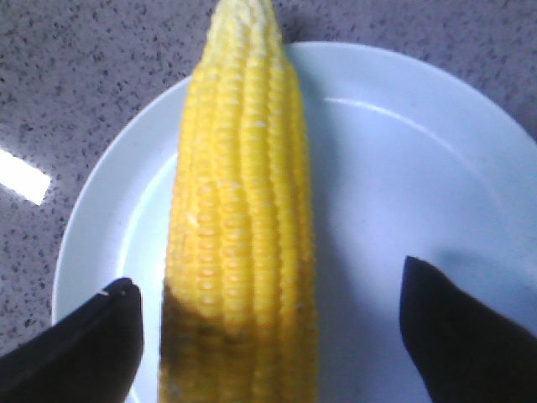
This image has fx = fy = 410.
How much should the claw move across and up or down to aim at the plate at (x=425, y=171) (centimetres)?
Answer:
right 6 centimetres, up 2 centimetres
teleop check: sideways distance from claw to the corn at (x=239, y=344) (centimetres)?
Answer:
left 1 centimetre
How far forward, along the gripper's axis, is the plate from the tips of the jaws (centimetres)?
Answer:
5 centimetres
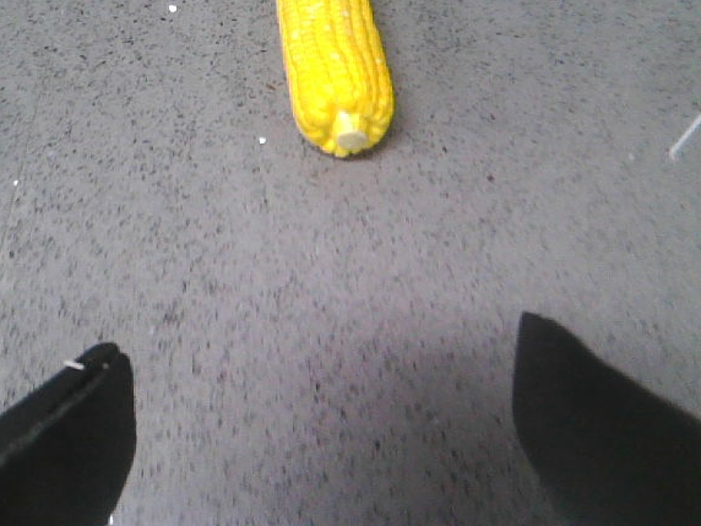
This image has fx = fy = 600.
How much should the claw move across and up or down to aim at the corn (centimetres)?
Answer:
right 0 centimetres, up 5 centimetres
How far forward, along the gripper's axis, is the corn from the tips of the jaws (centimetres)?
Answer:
20 centimetres
